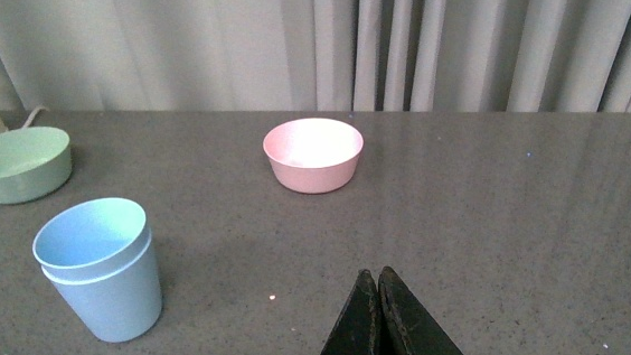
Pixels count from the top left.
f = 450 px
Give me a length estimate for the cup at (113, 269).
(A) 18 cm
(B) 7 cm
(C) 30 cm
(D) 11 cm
(D)
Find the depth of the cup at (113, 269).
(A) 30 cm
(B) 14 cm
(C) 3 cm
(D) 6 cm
(A)
